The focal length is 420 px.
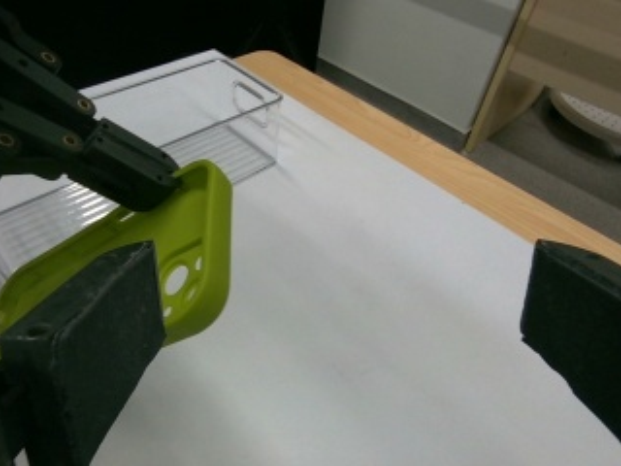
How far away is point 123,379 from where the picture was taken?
0.248 feet

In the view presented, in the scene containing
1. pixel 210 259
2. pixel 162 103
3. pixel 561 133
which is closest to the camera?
pixel 210 259

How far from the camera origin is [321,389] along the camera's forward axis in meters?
0.270

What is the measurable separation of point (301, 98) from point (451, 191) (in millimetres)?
233

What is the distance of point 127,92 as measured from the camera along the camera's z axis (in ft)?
1.611

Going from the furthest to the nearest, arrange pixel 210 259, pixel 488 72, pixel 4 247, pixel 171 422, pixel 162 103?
1. pixel 488 72
2. pixel 162 103
3. pixel 4 247
4. pixel 171 422
5. pixel 210 259

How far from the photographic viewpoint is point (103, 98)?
0.476 m

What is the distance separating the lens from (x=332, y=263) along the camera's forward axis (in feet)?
1.124

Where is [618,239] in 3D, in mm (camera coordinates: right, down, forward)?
(949, 21, 1303)

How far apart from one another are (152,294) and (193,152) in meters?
0.292

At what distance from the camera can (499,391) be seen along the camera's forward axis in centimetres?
28.0

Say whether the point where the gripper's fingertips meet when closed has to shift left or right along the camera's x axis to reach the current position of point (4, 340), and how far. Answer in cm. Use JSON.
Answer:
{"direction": "left", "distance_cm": 4.9}

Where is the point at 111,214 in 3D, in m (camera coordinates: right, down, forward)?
(-0.094, -0.009, 0.198)

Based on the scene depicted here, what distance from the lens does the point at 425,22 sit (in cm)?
140.3

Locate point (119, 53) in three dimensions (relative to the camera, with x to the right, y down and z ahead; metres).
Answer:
(-0.476, -0.447, 1.037)

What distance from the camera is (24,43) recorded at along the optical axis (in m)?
0.163

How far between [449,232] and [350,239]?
92mm

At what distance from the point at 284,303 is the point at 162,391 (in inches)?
3.95

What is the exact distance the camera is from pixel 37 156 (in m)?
0.147

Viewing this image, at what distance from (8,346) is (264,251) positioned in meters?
0.288

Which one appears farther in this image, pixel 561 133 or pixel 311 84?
pixel 561 133

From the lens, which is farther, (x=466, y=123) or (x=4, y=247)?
(x=466, y=123)

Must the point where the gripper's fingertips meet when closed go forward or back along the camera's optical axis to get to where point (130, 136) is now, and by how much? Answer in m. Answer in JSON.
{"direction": "forward", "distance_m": 0.062}

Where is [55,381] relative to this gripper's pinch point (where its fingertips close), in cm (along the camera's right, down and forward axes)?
(-4.3, 1.4, -5.5)

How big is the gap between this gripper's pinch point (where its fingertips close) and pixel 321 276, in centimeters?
22.1

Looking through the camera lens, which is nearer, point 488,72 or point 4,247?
point 4,247

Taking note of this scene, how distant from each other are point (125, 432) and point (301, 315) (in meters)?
0.132
